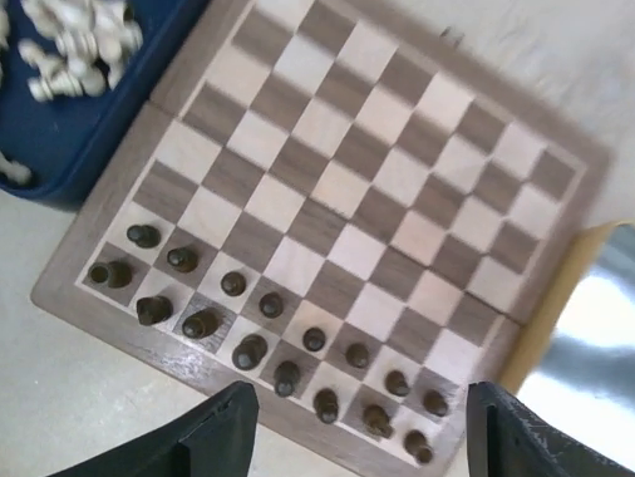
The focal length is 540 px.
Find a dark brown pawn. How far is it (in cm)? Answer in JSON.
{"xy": [109, 273], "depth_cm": 31.2}
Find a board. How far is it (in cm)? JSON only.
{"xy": [354, 172], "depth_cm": 35.6}
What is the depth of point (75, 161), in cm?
30.0
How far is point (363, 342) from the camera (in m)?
0.360
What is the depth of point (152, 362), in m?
0.338
